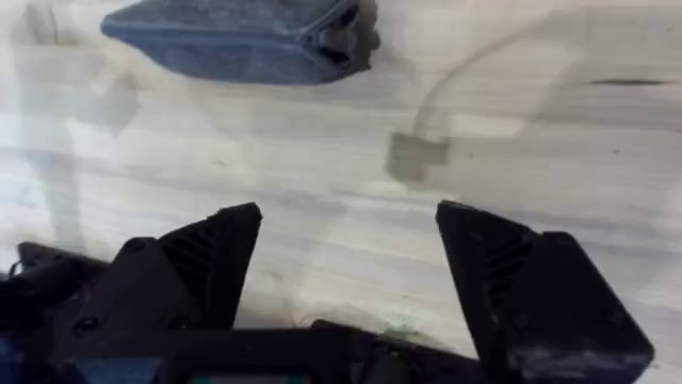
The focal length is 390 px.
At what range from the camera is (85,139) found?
50.4cm

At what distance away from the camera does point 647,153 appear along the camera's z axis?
0.986 ft

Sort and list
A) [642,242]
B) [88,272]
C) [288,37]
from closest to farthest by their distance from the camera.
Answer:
[288,37] → [642,242] → [88,272]

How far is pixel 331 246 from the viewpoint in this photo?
422 millimetres

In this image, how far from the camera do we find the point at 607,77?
11.64 inches

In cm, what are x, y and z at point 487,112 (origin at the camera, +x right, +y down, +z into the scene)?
(12.1, -6.3, 33.2)

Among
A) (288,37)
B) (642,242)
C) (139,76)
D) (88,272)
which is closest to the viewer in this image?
(288,37)

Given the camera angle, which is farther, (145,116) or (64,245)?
(64,245)

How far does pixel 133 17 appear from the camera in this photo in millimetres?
319

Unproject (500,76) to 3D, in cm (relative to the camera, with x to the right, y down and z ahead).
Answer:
(12.7, -9.0, 32.0)

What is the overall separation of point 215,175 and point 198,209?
54 mm

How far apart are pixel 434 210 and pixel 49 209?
21.78 inches

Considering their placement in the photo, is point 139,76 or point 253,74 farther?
point 139,76

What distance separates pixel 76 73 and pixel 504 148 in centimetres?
50.2

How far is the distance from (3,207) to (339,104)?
0.584 metres

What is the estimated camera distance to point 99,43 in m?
0.454

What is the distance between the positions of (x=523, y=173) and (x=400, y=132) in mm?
113

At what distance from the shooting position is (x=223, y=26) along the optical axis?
12.07 inches

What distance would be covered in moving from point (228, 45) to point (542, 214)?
0.983 ft

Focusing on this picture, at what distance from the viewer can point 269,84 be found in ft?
1.273

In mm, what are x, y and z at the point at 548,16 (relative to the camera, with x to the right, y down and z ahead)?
(155, -130, 298)

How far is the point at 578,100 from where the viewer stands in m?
0.306

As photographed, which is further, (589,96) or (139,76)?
(139,76)
